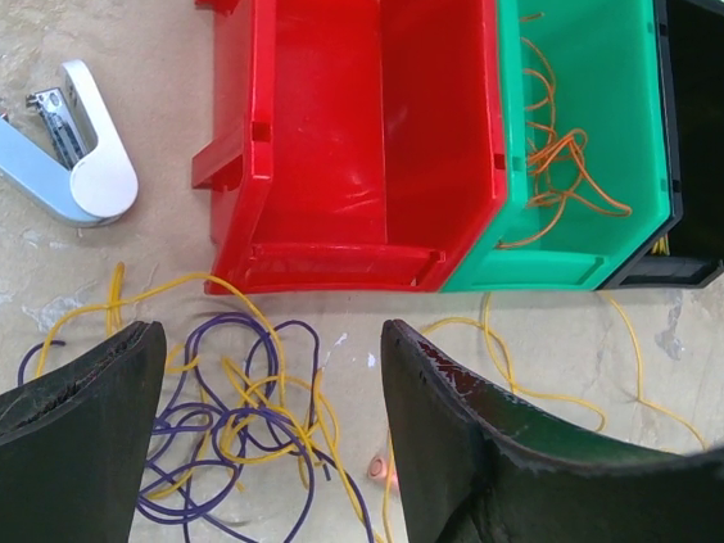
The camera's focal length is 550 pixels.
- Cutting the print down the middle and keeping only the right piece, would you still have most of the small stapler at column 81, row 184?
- no
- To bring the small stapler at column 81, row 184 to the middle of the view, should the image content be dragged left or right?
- right
